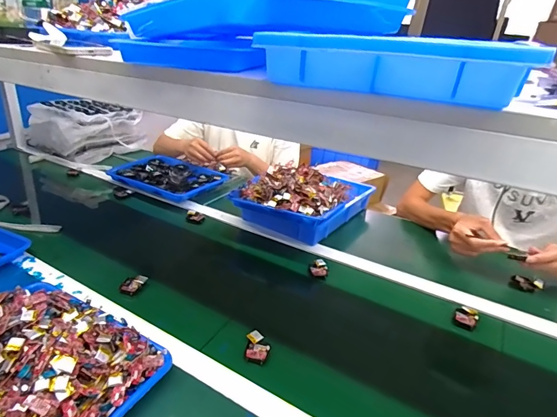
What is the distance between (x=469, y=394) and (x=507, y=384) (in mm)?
91

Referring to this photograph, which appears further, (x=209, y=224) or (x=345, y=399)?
(x=209, y=224)

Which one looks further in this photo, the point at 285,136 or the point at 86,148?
the point at 86,148

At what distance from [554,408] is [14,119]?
174.9cm

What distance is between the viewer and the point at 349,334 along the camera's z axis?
1.068 m

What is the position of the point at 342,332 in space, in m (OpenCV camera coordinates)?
(0.169, 0.338, 1.065)

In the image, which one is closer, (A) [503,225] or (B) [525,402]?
(B) [525,402]

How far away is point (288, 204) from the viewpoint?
33.84 inches

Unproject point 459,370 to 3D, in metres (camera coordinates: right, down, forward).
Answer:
(0.447, 0.410, 1.017)

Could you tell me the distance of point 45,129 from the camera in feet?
4.167

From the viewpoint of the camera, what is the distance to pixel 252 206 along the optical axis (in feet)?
2.839

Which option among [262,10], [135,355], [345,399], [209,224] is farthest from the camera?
[209,224]

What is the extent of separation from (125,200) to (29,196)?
2.066ft

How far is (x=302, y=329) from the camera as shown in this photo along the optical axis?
104.8 cm

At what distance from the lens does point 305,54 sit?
33.3 centimetres

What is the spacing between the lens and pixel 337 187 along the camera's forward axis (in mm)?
1029

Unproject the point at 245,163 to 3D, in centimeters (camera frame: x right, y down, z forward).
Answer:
(-11.1, -14.5, 123.4)

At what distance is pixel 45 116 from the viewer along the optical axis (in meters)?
1.245

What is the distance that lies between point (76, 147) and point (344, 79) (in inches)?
45.92

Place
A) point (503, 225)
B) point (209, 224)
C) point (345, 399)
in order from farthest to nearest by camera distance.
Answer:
point (503, 225), point (209, 224), point (345, 399)

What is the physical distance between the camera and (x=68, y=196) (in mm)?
1326

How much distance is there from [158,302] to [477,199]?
0.866 m

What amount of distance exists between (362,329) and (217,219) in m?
0.495
